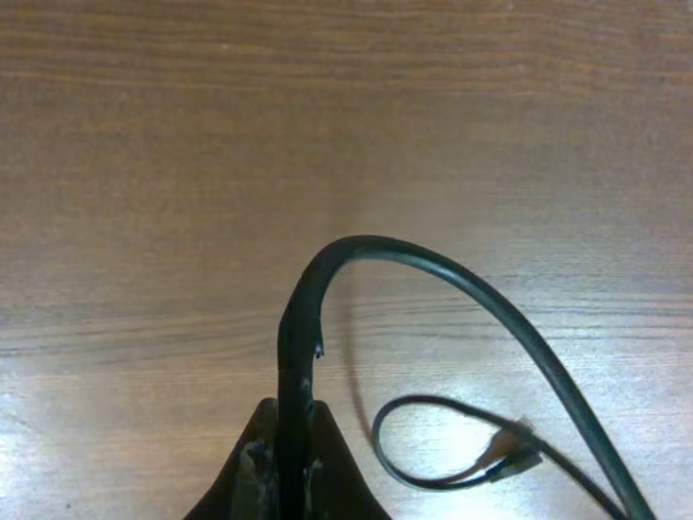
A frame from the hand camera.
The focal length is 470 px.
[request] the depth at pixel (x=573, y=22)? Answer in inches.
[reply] ~11.2 inches.
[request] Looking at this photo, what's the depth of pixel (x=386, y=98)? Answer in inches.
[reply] ~10.9 inches.
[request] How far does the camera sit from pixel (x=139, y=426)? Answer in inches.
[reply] ~12.1 inches.
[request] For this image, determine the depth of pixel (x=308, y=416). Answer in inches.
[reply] ~3.3 inches.
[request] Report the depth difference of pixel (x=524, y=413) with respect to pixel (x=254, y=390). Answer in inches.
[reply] ~2.0 inches.
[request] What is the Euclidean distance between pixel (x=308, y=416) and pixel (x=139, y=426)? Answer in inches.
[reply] ~10.9 inches.
